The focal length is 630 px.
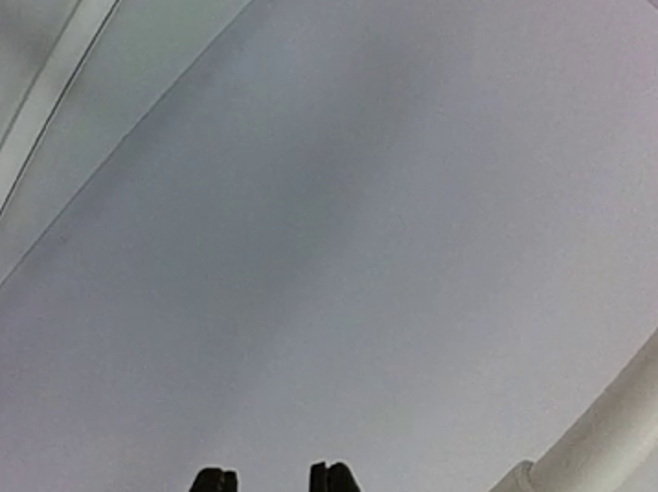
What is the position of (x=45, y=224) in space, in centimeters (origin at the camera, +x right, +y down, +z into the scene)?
(-28.6, -1.7, 59.5)

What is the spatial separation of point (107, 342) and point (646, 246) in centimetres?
55.5

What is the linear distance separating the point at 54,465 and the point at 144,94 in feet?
1.300

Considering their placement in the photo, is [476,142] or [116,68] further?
[476,142]

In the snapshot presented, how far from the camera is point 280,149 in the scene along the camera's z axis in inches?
24.57

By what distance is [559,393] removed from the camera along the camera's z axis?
1.916 feet

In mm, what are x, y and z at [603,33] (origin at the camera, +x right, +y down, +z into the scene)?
(308, -226, 627)

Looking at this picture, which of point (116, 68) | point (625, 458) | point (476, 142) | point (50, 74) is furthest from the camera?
point (476, 142)

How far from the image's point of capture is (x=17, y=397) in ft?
1.979

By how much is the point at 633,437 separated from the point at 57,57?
43.4 cm

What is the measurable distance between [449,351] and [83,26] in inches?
16.96

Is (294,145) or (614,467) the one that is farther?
(294,145)

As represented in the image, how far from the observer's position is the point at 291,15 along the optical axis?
2.106ft

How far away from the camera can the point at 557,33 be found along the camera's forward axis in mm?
628

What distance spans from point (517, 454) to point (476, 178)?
274 mm

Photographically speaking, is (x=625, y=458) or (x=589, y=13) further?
(x=589, y=13)

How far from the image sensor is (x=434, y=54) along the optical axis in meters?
0.631

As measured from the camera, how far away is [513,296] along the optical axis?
59.7 cm

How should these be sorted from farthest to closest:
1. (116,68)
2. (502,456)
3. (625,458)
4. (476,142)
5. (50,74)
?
(476,142) → (502,456) → (116,68) → (50,74) → (625,458)

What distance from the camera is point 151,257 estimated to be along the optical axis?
0.616 m

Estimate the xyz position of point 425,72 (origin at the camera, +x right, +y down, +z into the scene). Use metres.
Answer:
(0.101, -0.177, 0.629)

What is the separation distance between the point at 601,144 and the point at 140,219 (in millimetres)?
482

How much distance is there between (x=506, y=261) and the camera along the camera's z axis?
1.975 ft
